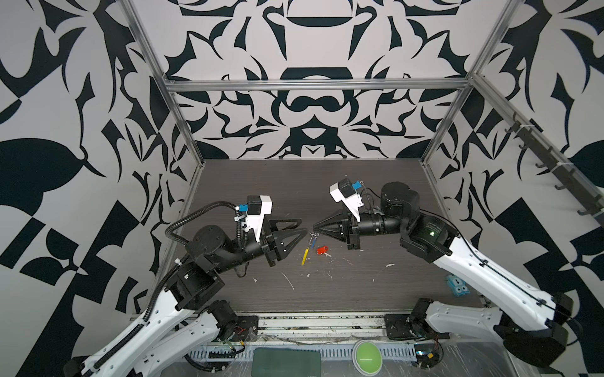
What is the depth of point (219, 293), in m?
0.487
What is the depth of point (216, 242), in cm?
42.6
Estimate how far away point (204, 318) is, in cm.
63.5
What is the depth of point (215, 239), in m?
0.428
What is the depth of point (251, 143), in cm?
118.9
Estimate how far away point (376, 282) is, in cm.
85.1
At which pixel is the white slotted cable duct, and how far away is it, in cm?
(201, 352), 71.7 cm
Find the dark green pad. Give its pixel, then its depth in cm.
(264, 359), 68.9 cm
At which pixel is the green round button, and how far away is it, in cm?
(365, 353), 69.2 cm
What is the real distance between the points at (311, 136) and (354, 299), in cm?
74.1
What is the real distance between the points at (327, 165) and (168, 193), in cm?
74.3
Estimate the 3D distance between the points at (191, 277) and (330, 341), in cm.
50.7
